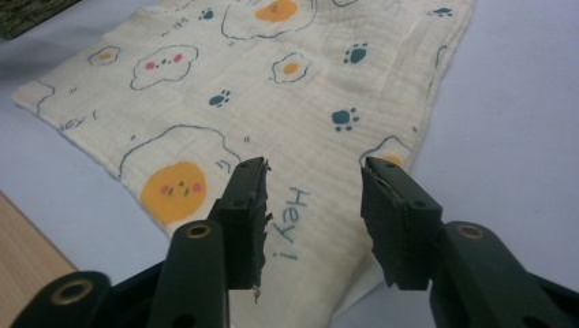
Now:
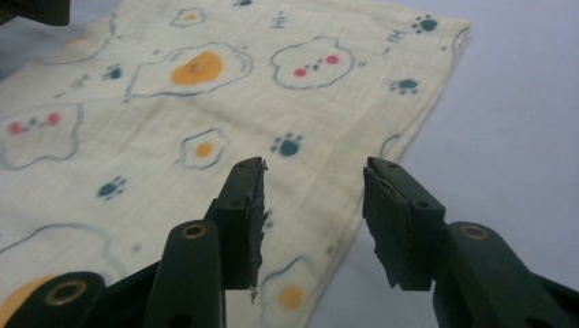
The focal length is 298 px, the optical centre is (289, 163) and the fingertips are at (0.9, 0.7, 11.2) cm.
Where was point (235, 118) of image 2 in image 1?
[313, 45]
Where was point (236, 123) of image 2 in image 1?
[315, 49]
